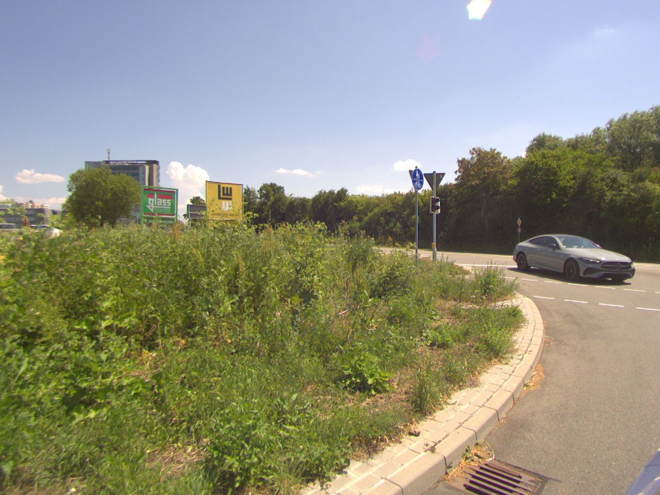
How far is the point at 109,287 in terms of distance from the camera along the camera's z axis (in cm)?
477

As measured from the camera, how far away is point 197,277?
233 inches

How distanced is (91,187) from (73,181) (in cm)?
381

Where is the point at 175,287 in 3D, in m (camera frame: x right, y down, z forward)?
(-2.14, 0.53, 5.81)

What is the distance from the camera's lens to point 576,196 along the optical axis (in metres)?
36.7

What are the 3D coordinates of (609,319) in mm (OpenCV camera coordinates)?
(5201, 1282, 7679)

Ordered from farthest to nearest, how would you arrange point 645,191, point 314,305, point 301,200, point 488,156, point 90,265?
point 301,200 > point 488,156 > point 645,191 > point 314,305 > point 90,265

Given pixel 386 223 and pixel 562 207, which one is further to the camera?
pixel 386 223

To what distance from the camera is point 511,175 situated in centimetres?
3998

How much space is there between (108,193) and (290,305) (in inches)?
1662

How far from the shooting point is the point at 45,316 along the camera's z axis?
387 cm

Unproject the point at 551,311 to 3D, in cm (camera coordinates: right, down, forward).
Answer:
(444, 124, 827)

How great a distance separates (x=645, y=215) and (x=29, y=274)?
41909 millimetres

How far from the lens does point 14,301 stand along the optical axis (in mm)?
4156

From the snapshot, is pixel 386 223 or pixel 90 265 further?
pixel 386 223

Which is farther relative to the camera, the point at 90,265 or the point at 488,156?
the point at 488,156

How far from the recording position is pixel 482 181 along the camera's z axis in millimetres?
40923

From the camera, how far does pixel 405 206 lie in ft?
174

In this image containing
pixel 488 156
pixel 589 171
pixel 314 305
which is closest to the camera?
pixel 314 305

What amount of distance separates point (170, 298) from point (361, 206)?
176 feet

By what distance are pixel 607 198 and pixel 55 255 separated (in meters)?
40.8

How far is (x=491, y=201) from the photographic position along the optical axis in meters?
41.1

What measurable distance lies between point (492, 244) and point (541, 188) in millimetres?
7065
